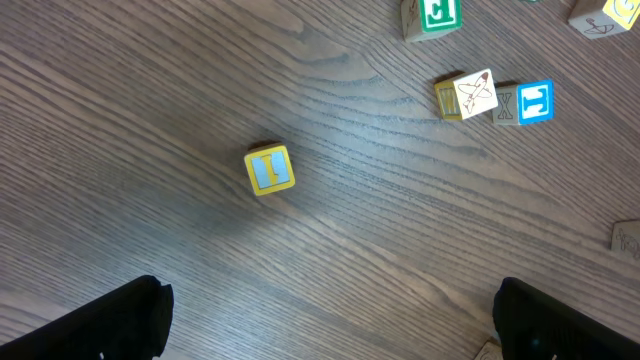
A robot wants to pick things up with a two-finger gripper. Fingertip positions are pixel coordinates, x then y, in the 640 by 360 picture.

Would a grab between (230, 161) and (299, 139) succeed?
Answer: Yes

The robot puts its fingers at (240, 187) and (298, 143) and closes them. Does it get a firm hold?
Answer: Yes

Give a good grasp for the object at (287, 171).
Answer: [[237, 174], [302, 156]]

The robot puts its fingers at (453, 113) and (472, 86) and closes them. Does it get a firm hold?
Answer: No

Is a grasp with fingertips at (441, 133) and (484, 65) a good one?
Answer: Yes

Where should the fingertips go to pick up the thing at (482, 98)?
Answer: [[455, 45], [456, 145]]

